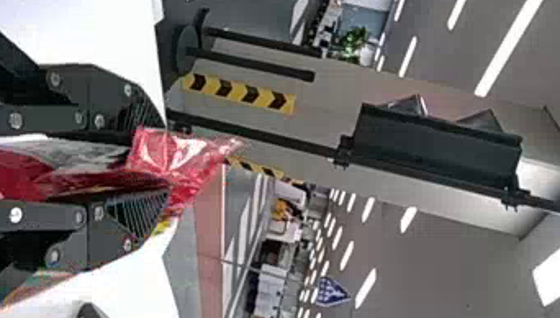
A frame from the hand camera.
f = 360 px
(1) What's the depth of the spot at <274, 222> in this frame? Use m. Round it. Answer in a sentence.
Solution: Its depth is about 10.7 m.
(2) How much more distant from the viewpoint is the spot at <264, 58> than the spot at <410, 172>? Use m. Round it. Tell me briefly.
Solution: 1.4 m.
(3) farther from camera: the spot at <413, 31> or the spot at <243, 233>? Answer in a sentence.
Solution: The spot at <413, 31> is more distant.
(4) For this image, determine the depth of the spot at <460, 64>. Use m. Round it. Answer in a sentence.
Solution: I'd say 4.9 m.
(5) Let me know the depth of the spot at <236, 218>. Use m. Round it. Tell me briefly.
Solution: Approximately 5.9 m.
(6) Any idea how far the spot at <243, 233> is from the spot at <410, 172>? Use m. Round it. Tell me briefly.
Solution: Approximately 5.8 m.
